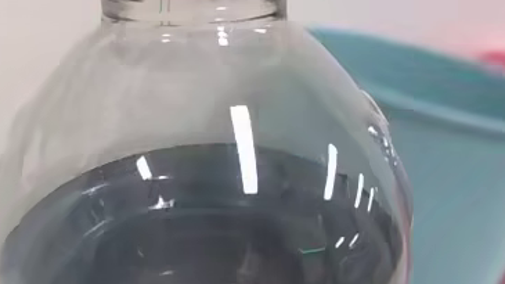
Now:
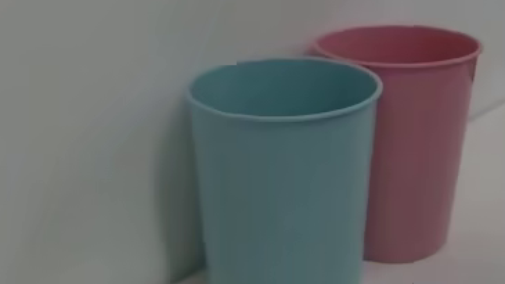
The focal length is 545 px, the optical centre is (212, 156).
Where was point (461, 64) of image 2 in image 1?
out of view
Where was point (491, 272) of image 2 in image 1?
out of view
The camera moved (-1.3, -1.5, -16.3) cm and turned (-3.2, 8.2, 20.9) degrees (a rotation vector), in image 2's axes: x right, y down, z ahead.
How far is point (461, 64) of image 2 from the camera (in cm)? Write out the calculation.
Match in image 1: out of view, so can't triangulate
Depth by eye ≈ 49.8 cm
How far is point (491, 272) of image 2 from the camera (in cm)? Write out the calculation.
Match in image 1: out of view, so can't triangulate
Depth by eye ≈ 54.5 cm
